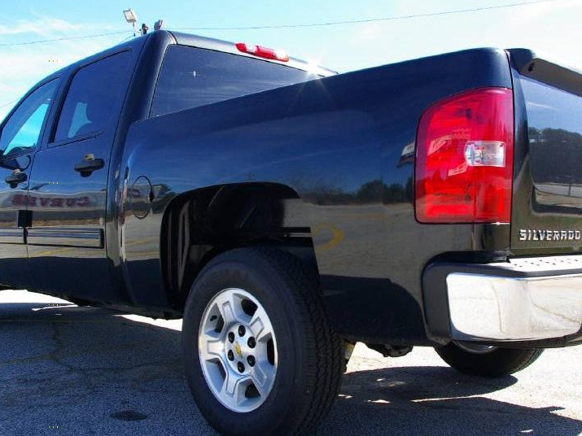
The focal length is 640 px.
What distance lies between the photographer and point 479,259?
6.81 ft

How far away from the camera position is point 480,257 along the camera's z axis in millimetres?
2078

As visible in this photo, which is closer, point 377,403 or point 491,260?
point 491,260

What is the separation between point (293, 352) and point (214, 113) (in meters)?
1.18

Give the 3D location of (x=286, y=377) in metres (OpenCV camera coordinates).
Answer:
(-0.02, 0.62, 2.47)

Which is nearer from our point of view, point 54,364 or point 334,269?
point 334,269

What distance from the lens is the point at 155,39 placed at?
143 inches

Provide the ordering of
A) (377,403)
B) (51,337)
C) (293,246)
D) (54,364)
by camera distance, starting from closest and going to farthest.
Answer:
(293,246) → (377,403) → (54,364) → (51,337)

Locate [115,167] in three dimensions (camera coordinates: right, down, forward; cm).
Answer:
(-94, -27, 343)

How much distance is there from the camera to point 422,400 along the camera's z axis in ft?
11.5

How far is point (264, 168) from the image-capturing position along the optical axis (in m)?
2.64

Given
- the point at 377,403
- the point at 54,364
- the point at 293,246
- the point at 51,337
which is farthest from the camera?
the point at 51,337

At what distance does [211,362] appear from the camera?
2.87 meters

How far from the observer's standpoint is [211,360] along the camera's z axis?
287 centimetres

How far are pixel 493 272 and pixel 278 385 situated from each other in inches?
38.4

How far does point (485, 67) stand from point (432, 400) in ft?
6.66

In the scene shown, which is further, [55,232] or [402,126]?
[55,232]

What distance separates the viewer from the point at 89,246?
3.59 meters

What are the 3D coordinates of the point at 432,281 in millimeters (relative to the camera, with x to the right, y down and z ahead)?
(472, 213, 2112)

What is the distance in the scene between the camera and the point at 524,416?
321 cm

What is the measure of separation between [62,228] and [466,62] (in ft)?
8.61

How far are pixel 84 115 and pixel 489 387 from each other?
296cm

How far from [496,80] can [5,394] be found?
9.78ft
